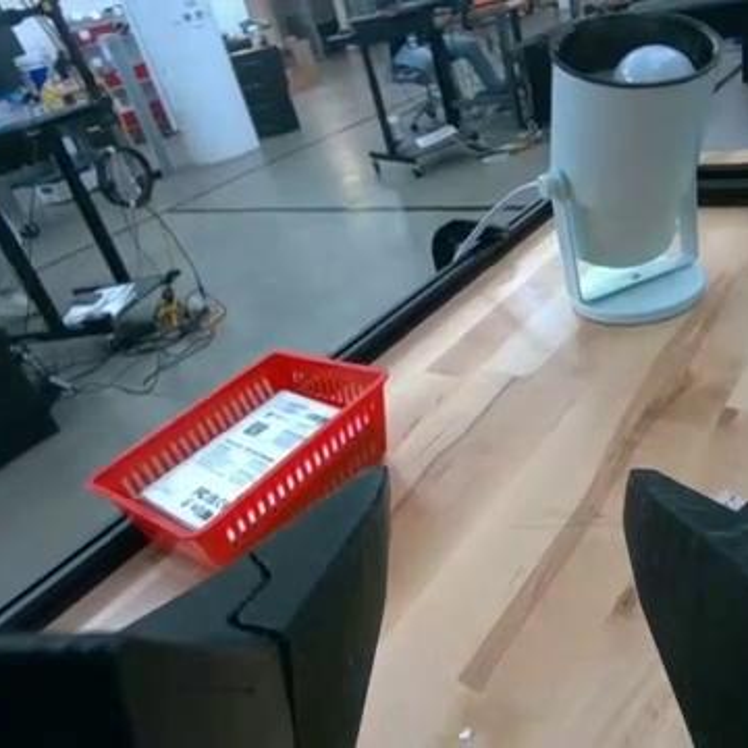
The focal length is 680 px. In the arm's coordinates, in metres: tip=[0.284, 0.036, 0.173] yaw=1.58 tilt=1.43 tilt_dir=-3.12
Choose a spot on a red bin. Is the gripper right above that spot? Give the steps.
Red bin: at (343, 447)
Where the gripper would land: below the image
Offset right in the image ≈ -0.114 m
Offset up in the image ≈ 0.319 m
Image right, in the arm's axes = (cos(yaw), sin(yaw)) = (cos(1.58), sin(1.58)) = (-0.009, 1.000)
Image up, in the arm's axes = (-sin(yaw), cos(yaw)) = (-1.000, -0.009)
Move = offset right · image right + offset up · image up = -0.114 · (-0.009, 1.000) + 0.319 · (-1.000, -0.009) = (-0.318, -0.117) m
Target = tip + move = (0.284, 0.036) + (-0.318, -0.117) = (-0.034, -0.081) m
Distance to move = √((-0.318)² + (-0.117)²) = 0.339 m
Lined up (within 0.02 m)? 0.339 ≥ 0.02, so no
